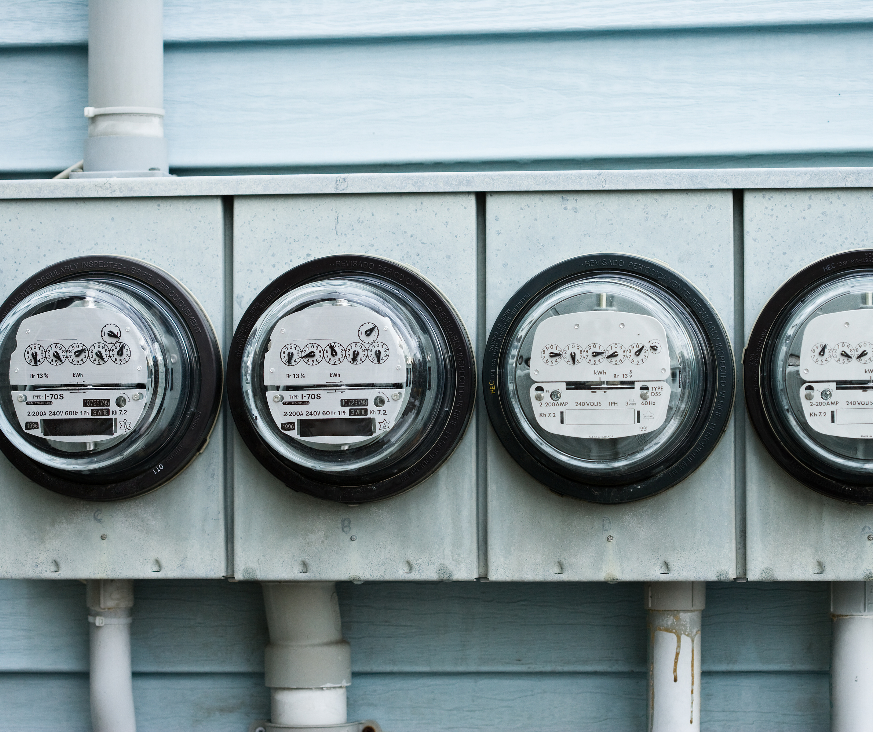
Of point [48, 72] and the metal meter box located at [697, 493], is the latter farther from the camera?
No

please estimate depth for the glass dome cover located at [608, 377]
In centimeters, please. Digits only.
83.0

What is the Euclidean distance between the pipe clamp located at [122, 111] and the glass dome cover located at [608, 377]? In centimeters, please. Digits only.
45.8

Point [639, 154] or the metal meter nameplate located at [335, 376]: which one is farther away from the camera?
point [639, 154]

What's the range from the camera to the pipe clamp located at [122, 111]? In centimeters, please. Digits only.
95.9

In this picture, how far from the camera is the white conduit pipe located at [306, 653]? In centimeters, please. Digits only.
94.2

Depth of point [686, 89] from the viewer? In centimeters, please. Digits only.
99.0

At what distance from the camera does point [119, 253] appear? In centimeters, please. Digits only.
88.7

